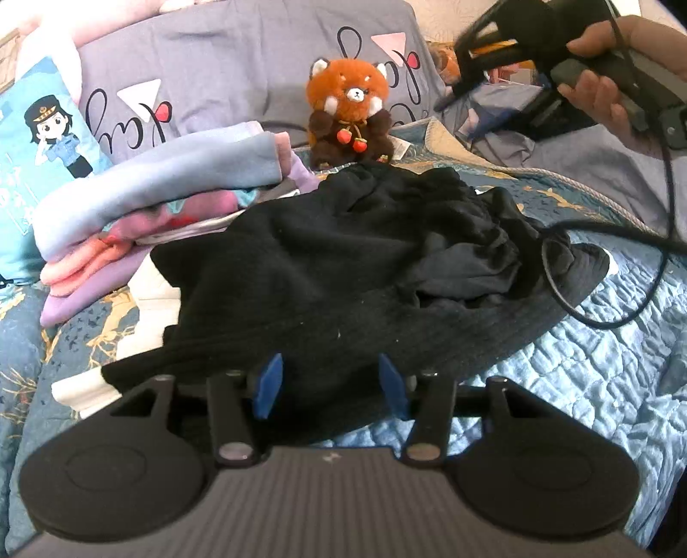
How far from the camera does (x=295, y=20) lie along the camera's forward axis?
537 millimetres

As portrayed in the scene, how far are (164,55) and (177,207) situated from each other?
48.7 cm

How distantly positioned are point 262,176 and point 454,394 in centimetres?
30.3

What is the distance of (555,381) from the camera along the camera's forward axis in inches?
5.87

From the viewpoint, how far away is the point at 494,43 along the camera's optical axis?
0.522ft

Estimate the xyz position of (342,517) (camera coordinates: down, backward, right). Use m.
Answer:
(0.039, -0.042, 0.002)

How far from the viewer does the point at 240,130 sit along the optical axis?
386 millimetres

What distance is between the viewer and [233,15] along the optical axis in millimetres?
490

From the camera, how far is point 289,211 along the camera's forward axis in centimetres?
29.9

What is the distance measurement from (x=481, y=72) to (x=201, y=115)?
55.8cm

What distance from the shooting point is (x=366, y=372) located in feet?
0.53

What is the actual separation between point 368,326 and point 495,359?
0.08 m

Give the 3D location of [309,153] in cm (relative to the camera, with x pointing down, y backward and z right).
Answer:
(-24.2, -57.4, -3.9)

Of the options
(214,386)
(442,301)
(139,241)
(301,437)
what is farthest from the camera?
(139,241)

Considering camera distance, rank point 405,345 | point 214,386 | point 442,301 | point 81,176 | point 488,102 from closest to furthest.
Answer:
1. point 214,386
2. point 405,345
3. point 442,301
4. point 81,176
5. point 488,102

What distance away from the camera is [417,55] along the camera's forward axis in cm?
63.8

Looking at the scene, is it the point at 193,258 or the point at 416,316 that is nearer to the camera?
the point at 416,316

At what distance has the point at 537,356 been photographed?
6.56 inches

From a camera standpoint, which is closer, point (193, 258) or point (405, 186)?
point (193, 258)

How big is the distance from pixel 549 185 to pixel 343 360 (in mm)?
554

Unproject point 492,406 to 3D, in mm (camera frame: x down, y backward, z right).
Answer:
(34, -74, 45)

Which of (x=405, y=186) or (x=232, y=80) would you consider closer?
(x=405, y=186)

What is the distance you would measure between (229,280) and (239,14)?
658 mm
